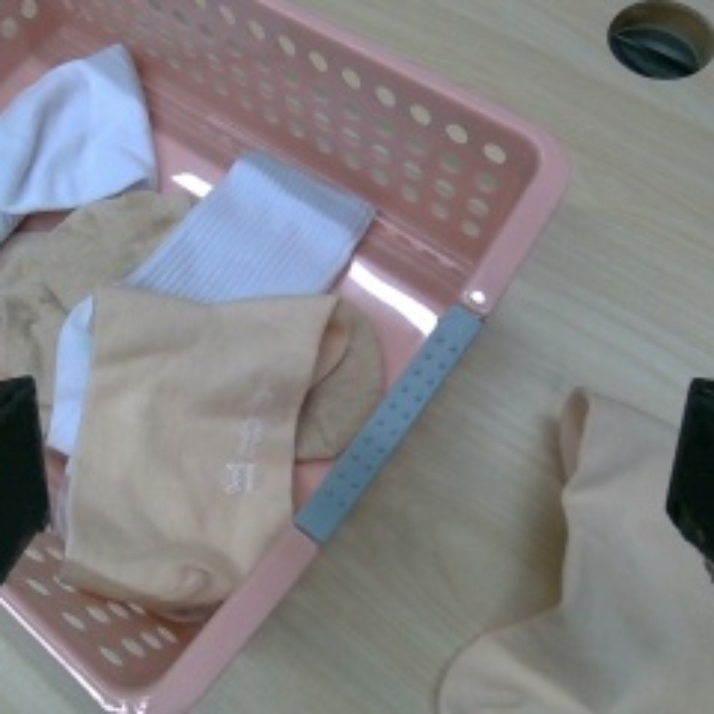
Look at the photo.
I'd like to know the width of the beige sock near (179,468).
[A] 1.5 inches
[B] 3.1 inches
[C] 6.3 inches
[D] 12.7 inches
B

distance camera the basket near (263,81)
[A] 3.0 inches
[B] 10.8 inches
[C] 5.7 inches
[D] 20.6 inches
B

